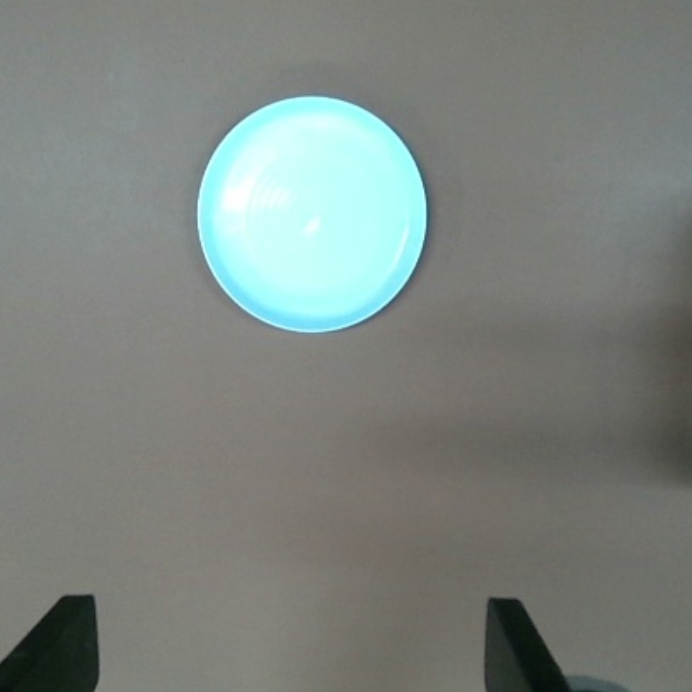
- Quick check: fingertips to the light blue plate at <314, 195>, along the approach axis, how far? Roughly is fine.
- ~0.40 m
